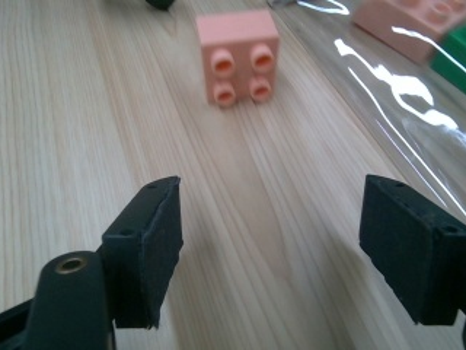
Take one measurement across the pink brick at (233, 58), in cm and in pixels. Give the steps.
Real span ~ 3.0 cm
Opposite edges: (202, 63), (277, 53)
Apparent span = sqrt((277 - 202)**2 + (63 - 53)**2) = 76 px
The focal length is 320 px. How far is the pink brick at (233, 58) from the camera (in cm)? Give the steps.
Depth = focal length * real span / apparent span = 320 * 3.0 / 76 = 12.6 cm
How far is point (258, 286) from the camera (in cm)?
10.4
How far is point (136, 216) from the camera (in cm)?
7.2
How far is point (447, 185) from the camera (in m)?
0.12
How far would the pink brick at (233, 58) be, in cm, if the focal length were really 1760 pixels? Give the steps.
Depth = focal length * real span / apparent span = 1760 * 3.0 / 76 = 69.5 cm
